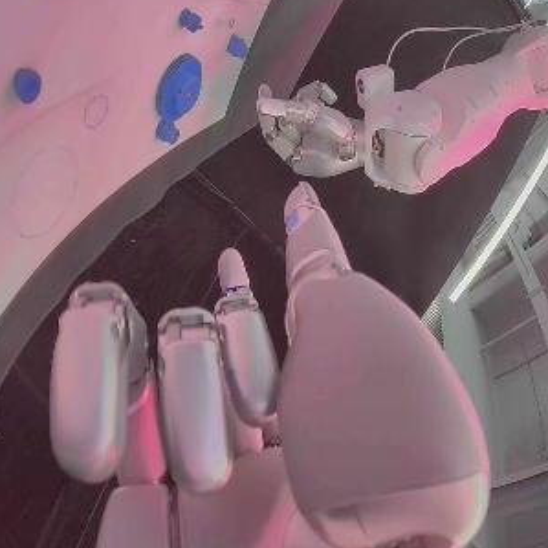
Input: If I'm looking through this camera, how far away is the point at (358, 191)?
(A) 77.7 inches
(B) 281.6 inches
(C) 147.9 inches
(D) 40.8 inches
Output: D
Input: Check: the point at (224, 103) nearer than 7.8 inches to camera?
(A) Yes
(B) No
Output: B
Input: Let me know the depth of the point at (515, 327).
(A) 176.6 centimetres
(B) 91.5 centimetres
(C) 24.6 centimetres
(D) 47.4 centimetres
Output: A
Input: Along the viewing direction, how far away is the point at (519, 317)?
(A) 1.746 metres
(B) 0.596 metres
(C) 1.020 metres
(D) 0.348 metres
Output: A
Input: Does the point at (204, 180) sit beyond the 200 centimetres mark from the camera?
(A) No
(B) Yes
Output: A
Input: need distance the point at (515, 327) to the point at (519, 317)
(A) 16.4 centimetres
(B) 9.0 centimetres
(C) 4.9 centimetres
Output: B
